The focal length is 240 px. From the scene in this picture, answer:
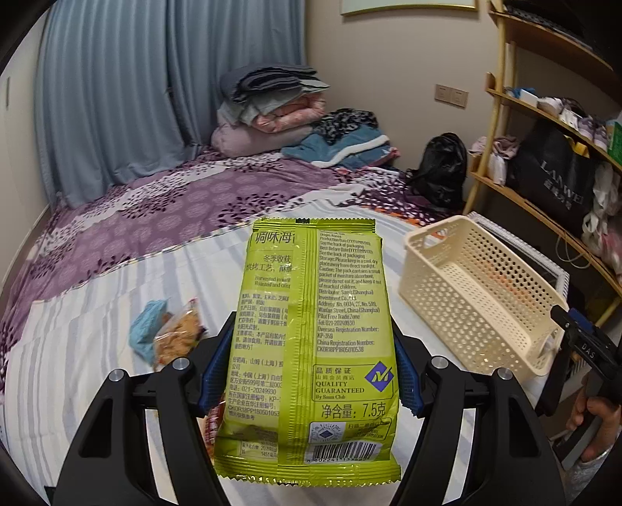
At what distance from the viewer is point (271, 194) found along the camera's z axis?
0.898 m

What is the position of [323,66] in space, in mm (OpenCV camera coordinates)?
(107, -1328, 1298)

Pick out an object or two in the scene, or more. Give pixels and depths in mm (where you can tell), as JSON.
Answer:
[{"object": "striped sheet", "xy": [78, 350]}, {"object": "basket", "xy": [478, 296], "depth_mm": 367}]

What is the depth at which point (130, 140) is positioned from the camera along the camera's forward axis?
38.29 inches

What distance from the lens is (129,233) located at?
68.1 centimetres

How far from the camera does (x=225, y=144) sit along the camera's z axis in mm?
1212

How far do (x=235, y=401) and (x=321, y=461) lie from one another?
1.72 inches

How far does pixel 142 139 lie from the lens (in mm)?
1019

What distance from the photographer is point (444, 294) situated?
281 mm

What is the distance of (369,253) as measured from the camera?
113 mm

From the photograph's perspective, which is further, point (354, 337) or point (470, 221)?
point (470, 221)

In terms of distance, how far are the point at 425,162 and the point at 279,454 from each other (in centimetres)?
110.4

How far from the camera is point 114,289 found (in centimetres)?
46.7

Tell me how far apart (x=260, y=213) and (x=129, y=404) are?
761mm

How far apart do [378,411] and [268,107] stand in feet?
4.406

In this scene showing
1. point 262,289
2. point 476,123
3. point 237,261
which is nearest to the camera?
point 262,289

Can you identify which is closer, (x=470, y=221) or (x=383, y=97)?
(x=470, y=221)

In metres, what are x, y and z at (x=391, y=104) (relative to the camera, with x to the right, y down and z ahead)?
(0.458, -0.831, 1.079)
